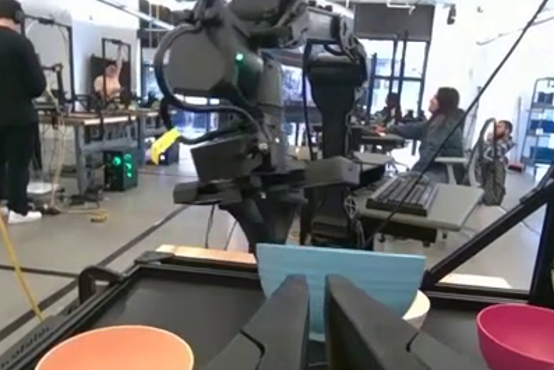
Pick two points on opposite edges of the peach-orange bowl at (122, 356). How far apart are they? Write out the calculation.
Physical size ≈ 14.6 cm
Edge pixels: (44, 356), (193, 357)
Apparent size = √((193 − 44)² + (357 − 356)²) = 149 px
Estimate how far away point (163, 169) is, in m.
5.645
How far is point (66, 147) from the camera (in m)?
4.371
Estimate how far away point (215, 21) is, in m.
0.359
